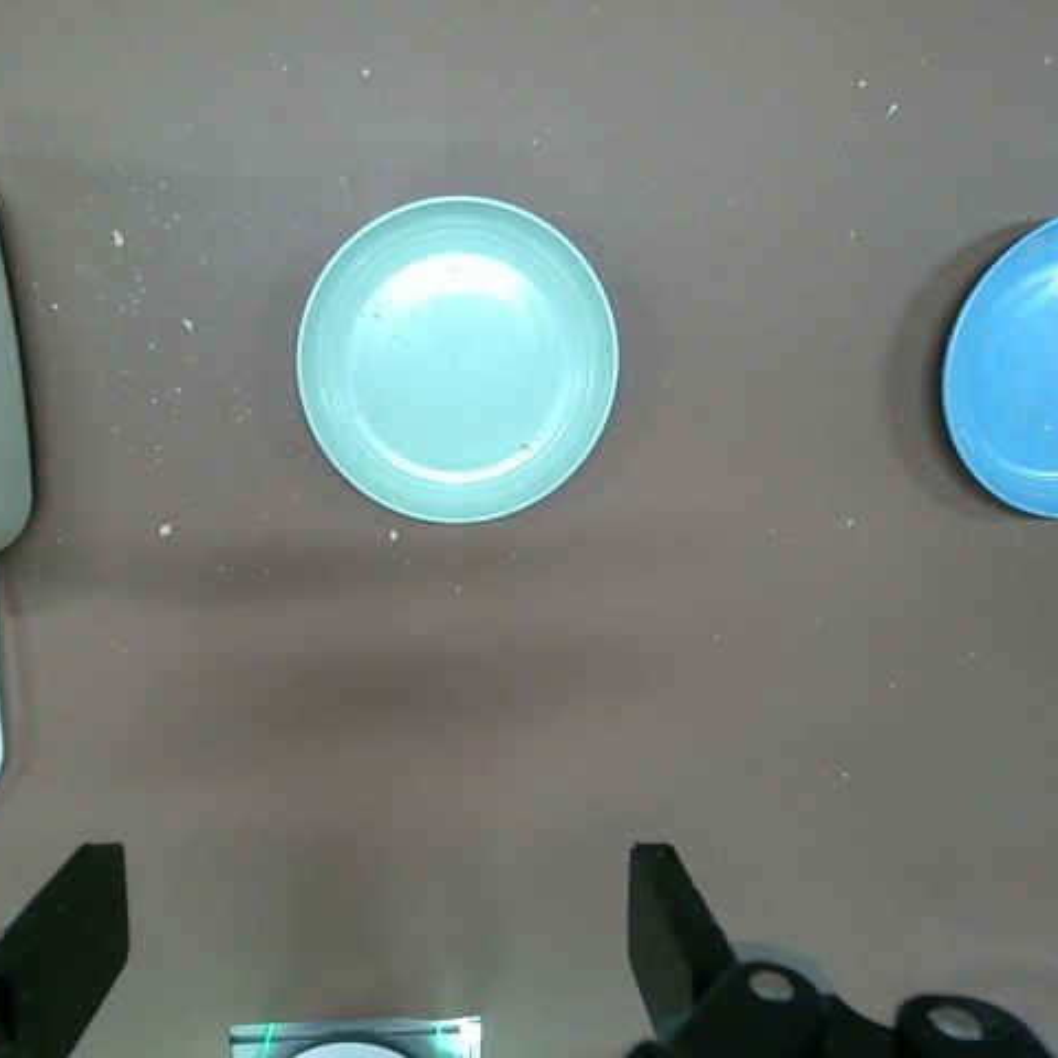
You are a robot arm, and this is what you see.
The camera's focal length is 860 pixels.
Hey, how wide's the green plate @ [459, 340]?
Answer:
Roughly 199 mm.
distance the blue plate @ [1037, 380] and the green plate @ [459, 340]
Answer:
Roughly 380 mm.
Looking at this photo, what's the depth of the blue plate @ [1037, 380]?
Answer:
Roughly 554 mm.
